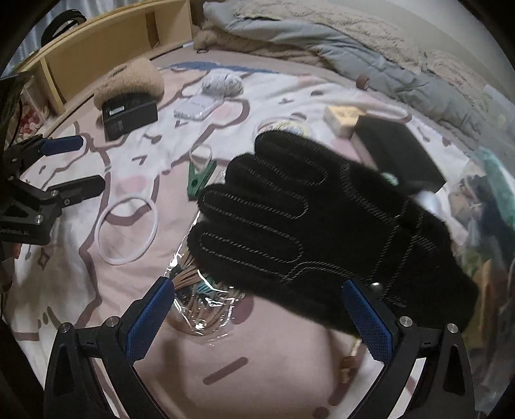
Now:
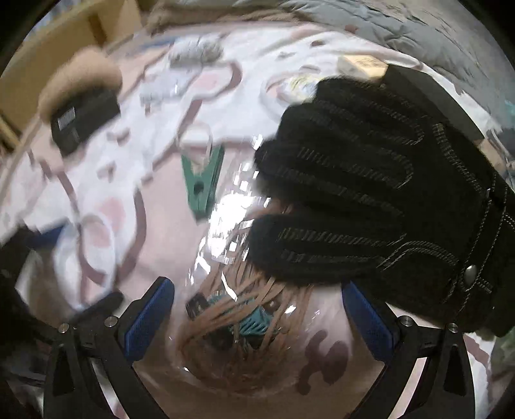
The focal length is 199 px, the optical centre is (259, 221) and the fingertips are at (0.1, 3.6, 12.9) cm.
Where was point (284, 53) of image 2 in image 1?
[285, 99]
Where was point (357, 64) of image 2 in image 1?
[336, 115]
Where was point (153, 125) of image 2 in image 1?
[178, 136]
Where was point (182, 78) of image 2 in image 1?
[207, 105]
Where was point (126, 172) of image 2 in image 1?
[153, 163]
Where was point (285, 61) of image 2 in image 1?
[283, 106]
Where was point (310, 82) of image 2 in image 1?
[291, 126]
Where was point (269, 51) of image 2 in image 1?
[276, 95]
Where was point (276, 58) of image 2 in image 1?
[277, 103]
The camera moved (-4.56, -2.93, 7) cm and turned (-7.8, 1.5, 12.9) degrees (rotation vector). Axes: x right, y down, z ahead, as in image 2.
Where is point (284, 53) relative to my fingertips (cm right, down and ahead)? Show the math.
Match in image 1: (285, 99)
Lens distortion: too large to triangulate
Estimated depth ~ 18.5 cm
Right of the camera ~ 3.1 cm
Down from the camera ~ -21.5 cm
Offset = (right, down, depth) - fingertips = (3.1, -21.5, 18.5) - (0.1, 3.6, 12.9) = (3.0, -25.1, 5.6) cm
Between the fingers? no
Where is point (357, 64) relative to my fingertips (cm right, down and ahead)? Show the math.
Match in image 1: (336, 115)
Lens distortion: too large to triangulate
Estimated depth ~ 14.9 cm
Right of the camera ~ 10.9 cm
Down from the camera ~ -17.4 cm
Offset = (right, down, depth) - fingertips = (10.9, -17.4, 14.9) - (0.1, 3.6, 12.9) = (10.8, -21.0, 2.0) cm
Between the fingers? no
